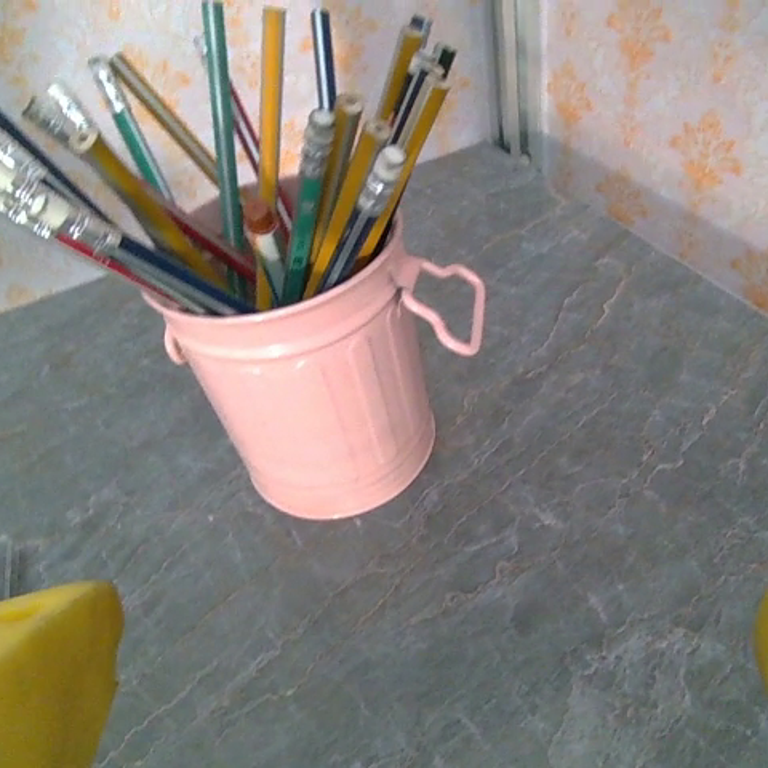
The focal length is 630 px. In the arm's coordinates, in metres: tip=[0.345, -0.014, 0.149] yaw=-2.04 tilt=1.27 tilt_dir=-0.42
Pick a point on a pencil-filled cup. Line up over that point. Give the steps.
Pencil-filled cup: at (312, 384)
Spot straight below the gripper: below the image
Gap right in the image ≈ -0.053 m
Gap up in the image ≈ 0.113 m
Image right, in the arm's axes = (cos(yaw), sin(yaw)) = (cos(-2.04), sin(-2.04)) = (-0.452, -0.892)
Image up, in the arm's axes = (-sin(yaw), cos(yaw)) = (0.892, -0.452)
Move = gap right · image right + gap up · image up = -0.053 · (-0.452, -0.892) + 0.113 · (0.892, -0.452) = (0.125, -0.004) m
New position = tip + move = (0.345, -0.014) + (0.125, -0.004) = (0.470, -0.018) m
Length of the move = √(0.125² + (-0.004)²) = 0.125 m
Lined up to begin with (within 0.02 m)? 0.125 ≥ 0.02, so no
